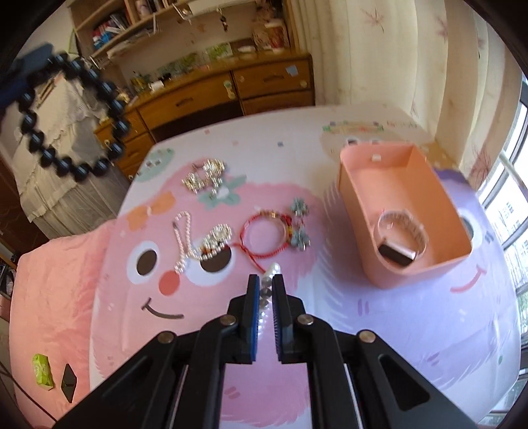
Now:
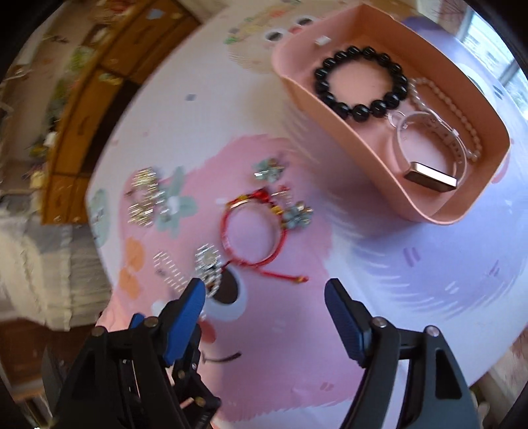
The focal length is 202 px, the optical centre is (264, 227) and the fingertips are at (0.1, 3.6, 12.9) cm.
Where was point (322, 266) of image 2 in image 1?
[296, 279]
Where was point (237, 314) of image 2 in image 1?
[208, 283]
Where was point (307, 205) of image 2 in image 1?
[309, 239]
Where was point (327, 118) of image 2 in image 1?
[350, 197]
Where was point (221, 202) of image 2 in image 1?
[257, 209]
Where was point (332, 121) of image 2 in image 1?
[351, 199]
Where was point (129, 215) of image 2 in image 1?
[185, 178]
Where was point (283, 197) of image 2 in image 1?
[298, 227]
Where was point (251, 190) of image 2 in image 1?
[282, 213]
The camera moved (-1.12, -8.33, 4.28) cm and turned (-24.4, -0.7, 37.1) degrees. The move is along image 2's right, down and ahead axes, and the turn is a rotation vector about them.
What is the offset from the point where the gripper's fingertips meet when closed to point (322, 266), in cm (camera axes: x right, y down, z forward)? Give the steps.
Same point in image 1: (296, 279)
Lens distortion: small
With the camera's turn undone = (296, 279) rotated by (24.4, 0.7, -37.1) degrees = (296, 166)
Disparity in y = 166 - 266 = -100 px
Pixels from centre = 166 - 227 = -61 px
Depth = (focal length * move down - pixels from centre * move ahead) / disparity = (202 * (-8.33) - (-61) * 4.28) / (-100) = (-1682.66 - (-261.08)) / (-100) = -1421.58 / (-100) = 14.2 cm
Right of the camera ≈ 4.2 cm
Down from the camera ≈ 2.9 cm
From the fingertips = (right, down, depth) - fingertips = (4.2, 2.9, 14.2) - (0.1, 3.6, 12.9) = (4.1, -0.7, 1.3) cm
Between the fingers? maybe
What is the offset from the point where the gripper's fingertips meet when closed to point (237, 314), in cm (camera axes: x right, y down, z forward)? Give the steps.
Same point in image 1: (208, 283)
Lens distortion: small
With the camera's turn undone = (208, 283) rotated by (24.4, 0.7, -37.1) degrees = (230, 222)
Disparity in y = 222 - 314 = -92 px
Pixels from centre = 222 - 227 = -5 px
Depth = (focal length * move down - pixels from centre * move ahead) / disparity = (202 * (-8.33) - (-5) * 4.28) / (-92) = (-1682.66 - (-21.4)) / (-92) = -1661.26 / (-92) = 18.1 cm
Right of the camera ≈ -2.6 cm
Down from the camera ≈ 8.4 cm
From the fingertips = (right, down, depth) - fingertips = (-2.6, 8.4, 18.1) - (0.1, 3.6, 12.9) = (-2.7, 4.8, 5.2) cm
Between the fingers? no
